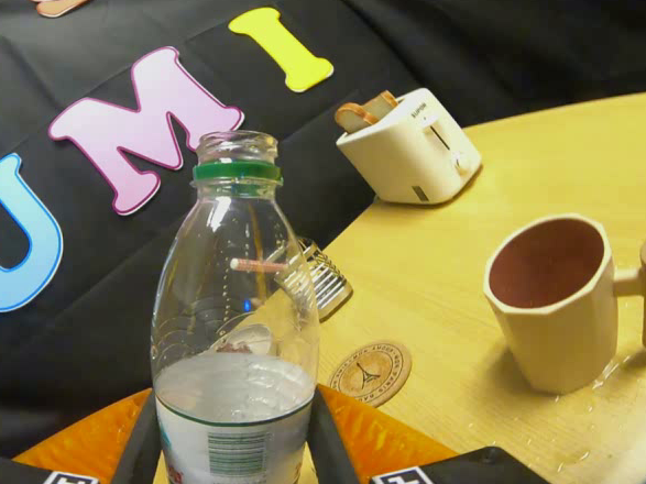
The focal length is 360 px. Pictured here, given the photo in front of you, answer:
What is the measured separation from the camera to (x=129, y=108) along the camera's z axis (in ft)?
2.094

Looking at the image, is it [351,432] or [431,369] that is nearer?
[351,432]

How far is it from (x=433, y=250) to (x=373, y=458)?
0.435 m

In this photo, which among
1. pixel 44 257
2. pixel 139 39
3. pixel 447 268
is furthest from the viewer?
pixel 139 39

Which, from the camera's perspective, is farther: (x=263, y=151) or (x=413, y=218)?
(x=413, y=218)

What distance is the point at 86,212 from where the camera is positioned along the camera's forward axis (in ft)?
1.957

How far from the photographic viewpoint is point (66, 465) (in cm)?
6.3

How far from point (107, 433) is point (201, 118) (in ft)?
2.471

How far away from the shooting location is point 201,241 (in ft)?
0.359

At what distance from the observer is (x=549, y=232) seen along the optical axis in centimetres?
21.7

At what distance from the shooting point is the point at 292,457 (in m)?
0.113

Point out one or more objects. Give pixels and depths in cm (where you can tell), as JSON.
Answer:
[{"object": "bottle", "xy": [233, 352], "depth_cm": 10.4}, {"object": "coaster", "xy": [371, 371], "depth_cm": 33.9}, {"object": "metal rack", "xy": [320, 276]}]

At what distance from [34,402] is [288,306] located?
2.703 feet

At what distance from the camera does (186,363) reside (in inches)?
4.01

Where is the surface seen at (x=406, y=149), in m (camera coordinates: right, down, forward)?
(0.131, -0.158, 0.520)

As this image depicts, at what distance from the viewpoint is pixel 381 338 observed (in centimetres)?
38.7

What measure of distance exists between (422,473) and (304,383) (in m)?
0.055

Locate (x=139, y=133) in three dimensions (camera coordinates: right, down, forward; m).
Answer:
(-0.370, -0.264, 0.646)
